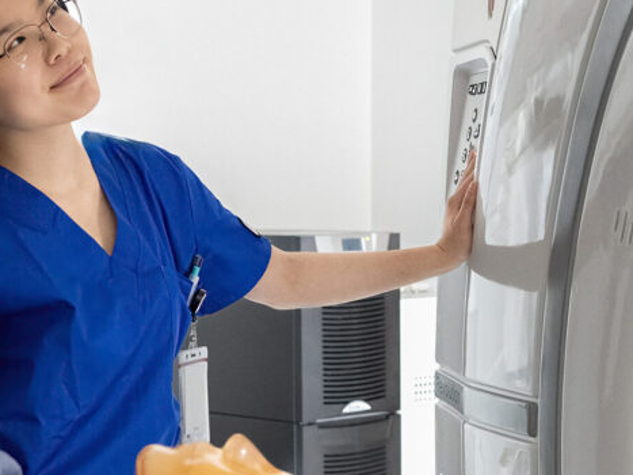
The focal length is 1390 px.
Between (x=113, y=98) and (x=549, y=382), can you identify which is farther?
(x=113, y=98)

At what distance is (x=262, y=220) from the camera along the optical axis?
4467mm

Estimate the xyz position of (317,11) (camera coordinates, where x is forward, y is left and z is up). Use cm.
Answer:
(453, 0, 73)

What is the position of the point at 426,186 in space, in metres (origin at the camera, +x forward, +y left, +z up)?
(4.40, -0.35, 0.16)

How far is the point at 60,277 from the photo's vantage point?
4.80ft

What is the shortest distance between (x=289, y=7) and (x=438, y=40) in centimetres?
51

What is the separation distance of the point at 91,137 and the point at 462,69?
55 cm

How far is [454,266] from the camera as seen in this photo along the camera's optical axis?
1822 mm

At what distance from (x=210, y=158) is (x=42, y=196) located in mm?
2863

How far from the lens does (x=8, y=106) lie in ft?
5.00

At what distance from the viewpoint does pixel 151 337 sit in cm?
153

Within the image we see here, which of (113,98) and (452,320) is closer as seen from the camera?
(452,320)

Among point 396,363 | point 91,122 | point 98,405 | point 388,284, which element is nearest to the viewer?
point 98,405

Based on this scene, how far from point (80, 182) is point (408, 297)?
1875 mm

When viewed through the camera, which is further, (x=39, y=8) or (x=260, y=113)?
(x=260, y=113)

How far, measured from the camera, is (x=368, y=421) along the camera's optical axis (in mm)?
3214

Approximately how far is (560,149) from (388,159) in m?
3.01

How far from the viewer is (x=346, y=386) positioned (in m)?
3.18

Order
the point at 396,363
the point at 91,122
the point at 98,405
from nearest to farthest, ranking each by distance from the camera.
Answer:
the point at 98,405, the point at 396,363, the point at 91,122

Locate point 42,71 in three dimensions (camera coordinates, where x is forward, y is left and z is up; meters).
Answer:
(1.53, 0.30, 0.18)

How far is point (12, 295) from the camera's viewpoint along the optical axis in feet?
4.76

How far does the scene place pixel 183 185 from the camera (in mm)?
1691

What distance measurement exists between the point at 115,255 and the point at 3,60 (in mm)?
246
